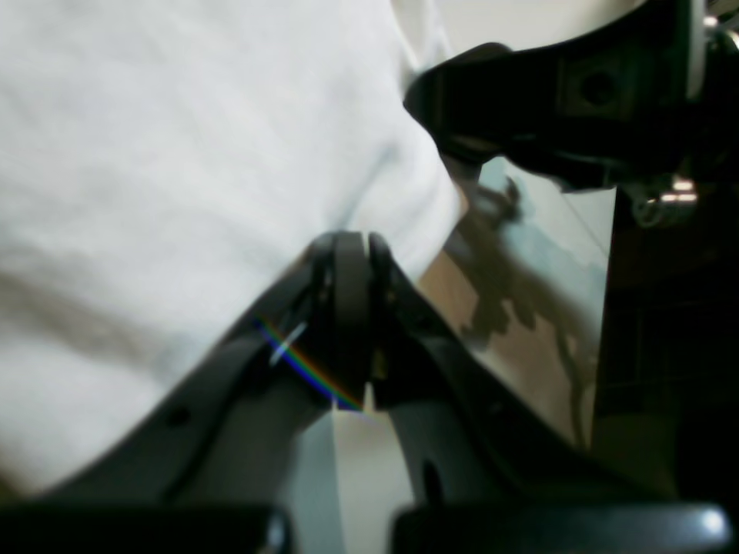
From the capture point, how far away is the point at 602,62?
158 millimetres

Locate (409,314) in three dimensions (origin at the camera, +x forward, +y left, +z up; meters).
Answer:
(0.089, -0.008, -0.008)

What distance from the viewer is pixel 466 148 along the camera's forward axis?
18.0 cm

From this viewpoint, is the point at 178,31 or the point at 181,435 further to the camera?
the point at 178,31

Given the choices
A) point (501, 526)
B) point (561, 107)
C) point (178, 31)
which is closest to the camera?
point (501, 526)

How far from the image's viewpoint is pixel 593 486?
0.053m

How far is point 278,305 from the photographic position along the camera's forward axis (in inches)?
3.56

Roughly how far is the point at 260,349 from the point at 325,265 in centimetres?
3.6

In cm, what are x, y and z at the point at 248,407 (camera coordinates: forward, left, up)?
(7.0, 2.1, -2.2)

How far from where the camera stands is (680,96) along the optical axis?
15.1 centimetres

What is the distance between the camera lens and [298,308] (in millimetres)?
91

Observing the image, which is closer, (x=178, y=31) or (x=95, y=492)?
(x=95, y=492)

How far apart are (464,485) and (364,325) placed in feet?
0.142

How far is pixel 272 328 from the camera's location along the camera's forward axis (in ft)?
0.272

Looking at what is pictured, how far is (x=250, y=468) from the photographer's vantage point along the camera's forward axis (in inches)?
2.84

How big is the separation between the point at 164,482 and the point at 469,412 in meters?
0.043

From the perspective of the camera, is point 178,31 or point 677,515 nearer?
point 677,515

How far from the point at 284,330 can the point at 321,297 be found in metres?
0.017

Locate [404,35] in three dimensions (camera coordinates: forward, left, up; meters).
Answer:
(0.181, -0.015, 0.104)

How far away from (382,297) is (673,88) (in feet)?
0.444

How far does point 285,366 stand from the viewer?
0.082 meters

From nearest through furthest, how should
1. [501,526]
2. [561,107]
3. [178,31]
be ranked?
[501,526]
[178,31]
[561,107]
